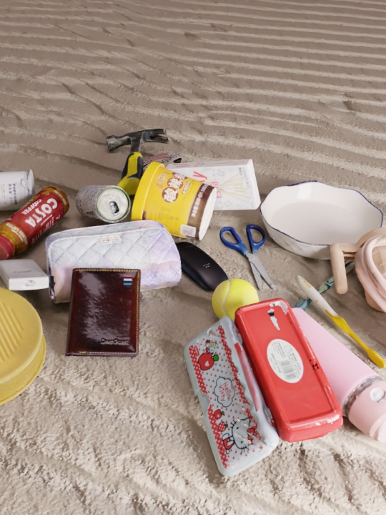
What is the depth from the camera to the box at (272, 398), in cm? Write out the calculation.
Edges: (241, 307), (300, 441)
Physical span across the view ≈ 17.4 cm
Span in the image = √((300 - 241)² + (441 - 307)²) = 146 px
Focal length ≈ 660 px
Depth = focal length × physical span / span in the image = 660 × 17.4 / 146 = 78.7 cm
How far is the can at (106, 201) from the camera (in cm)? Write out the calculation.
Edges: (75, 204), (131, 204)
Physical span across the view ≈ 9.0 cm
Span in the image = 131 - 75 = 56 px
Depth = focal length × physical span / span in the image = 660 × 9.0 / 56 = 106.1 cm
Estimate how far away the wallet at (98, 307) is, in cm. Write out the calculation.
Edges: (103, 268), (103, 356)
Physical span across the view ≈ 11.9 cm
Span in the image = 356 - 268 = 88 px
Depth = focal length × physical span / span in the image = 660 × 11.9 / 88 = 89.2 cm
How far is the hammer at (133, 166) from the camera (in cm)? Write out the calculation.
Edges: (133, 131), (133, 197)
Physical span across the view ≈ 12.2 cm
Span in the image = 197 - 131 = 66 px
Depth = focal length × physical span / span in the image = 660 × 12.2 / 66 = 122.0 cm
